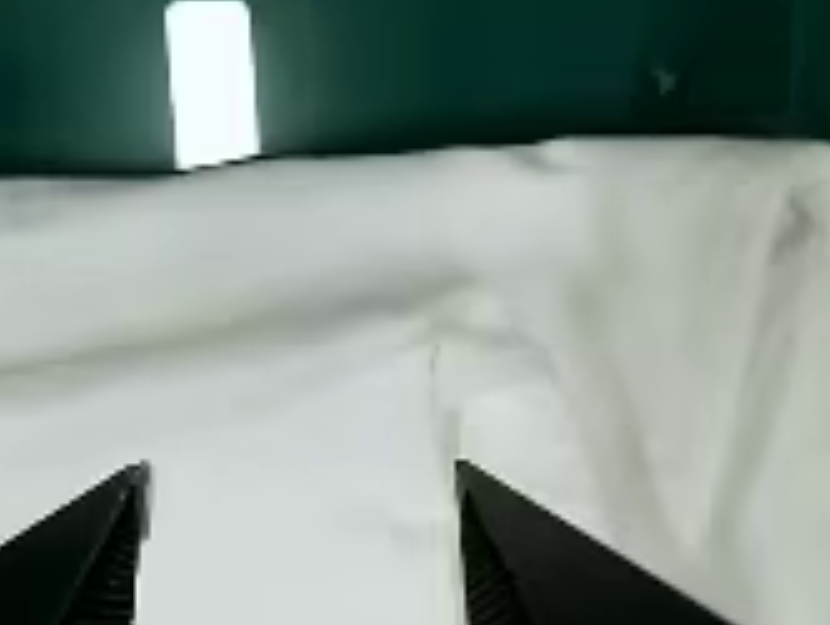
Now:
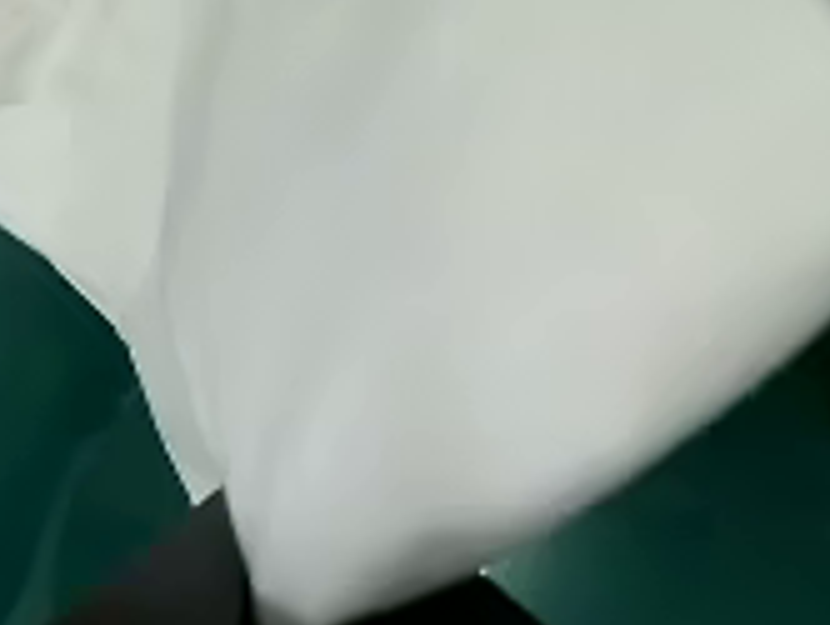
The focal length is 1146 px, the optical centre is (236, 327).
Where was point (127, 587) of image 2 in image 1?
on the gripper
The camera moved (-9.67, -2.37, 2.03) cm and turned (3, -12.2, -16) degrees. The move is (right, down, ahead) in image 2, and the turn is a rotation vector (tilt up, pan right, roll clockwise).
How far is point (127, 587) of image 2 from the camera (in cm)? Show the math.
Same point in image 1: it moves with the camera, so can't triangulate
Depth ≈ 12.3 cm
